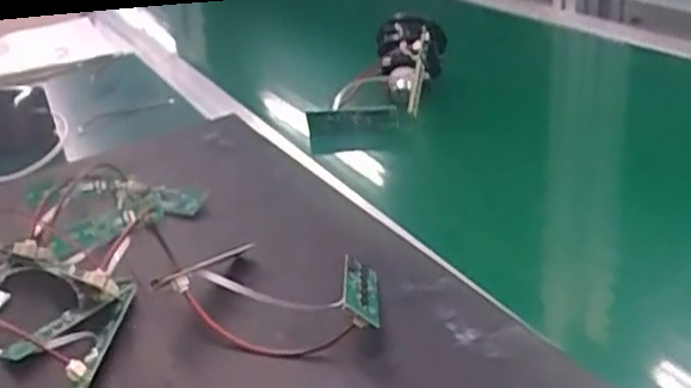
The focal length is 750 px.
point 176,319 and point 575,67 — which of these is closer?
point 176,319

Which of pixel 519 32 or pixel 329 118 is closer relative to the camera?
pixel 329 118

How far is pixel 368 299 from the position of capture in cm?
39.6

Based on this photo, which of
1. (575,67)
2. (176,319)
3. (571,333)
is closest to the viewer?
(176,319)

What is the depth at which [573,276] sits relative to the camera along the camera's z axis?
41.32 inches

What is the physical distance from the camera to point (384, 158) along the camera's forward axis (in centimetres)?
69.1

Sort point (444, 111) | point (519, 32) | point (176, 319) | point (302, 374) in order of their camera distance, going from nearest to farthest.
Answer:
point (302, 374) → point (176, 319) → point (444, 111) → point (519, 32)

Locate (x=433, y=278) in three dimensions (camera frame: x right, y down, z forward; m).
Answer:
(0.052, 0.050, 0.443)

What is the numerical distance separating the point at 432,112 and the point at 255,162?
0.673ft

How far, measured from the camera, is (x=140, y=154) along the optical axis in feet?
2.04

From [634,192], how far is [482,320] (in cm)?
72.1

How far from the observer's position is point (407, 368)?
1.235ft

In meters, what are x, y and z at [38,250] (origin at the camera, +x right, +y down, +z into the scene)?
(-0.198, 0.036, 0.484)

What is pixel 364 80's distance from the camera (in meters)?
0.67

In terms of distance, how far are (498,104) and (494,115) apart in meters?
0.01

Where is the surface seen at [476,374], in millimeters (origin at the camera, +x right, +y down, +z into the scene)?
(64, 88, 369)

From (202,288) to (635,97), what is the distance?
0.73 meters

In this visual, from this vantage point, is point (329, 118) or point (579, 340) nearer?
point (329, 118)

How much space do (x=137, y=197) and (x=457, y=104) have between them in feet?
1.22

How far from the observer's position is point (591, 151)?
3.240 ft

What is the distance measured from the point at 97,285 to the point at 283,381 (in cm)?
12.5

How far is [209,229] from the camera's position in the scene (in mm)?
511

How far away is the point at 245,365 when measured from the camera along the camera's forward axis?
397 mm
